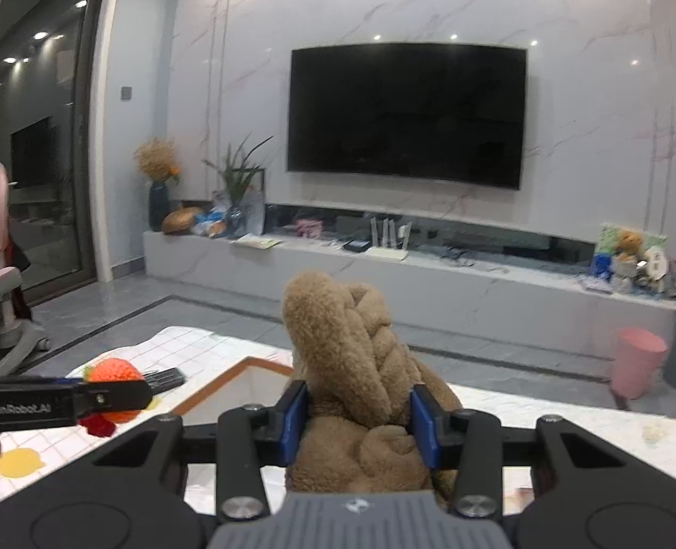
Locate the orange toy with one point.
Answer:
(115,371)

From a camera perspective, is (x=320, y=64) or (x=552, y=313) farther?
(x=320, y=64)

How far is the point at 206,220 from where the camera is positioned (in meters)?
2.222

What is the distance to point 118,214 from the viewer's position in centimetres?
231.1

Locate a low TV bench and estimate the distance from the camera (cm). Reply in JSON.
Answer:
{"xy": [420, 280], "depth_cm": 173.0}

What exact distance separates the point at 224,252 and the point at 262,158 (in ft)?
1.862

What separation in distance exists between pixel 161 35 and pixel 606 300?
9.952 feet

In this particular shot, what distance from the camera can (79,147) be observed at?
6.603 ft

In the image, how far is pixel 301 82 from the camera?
6.095ft

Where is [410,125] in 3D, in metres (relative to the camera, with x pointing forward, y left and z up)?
(1.713, -0.319, 0.683)

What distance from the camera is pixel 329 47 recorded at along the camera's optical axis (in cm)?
175.1

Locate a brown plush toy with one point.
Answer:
(351, 365)

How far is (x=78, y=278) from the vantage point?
2.207 metres

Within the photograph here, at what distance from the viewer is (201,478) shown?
16.23 inches

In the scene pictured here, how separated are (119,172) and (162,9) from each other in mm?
1195

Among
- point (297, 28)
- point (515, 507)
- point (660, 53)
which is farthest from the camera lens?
point (297, 28)

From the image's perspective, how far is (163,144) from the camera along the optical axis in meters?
2.263

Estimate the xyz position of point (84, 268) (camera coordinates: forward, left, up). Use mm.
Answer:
(2229, 1659, 62)

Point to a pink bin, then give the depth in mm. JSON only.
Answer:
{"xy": [638, 362], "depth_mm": 1110}

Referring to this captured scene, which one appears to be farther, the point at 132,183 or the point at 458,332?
the point at 132,183

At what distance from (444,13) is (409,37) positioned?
21.8 cm

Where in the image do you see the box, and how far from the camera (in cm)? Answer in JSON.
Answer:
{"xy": [245, 391], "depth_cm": 50.1}
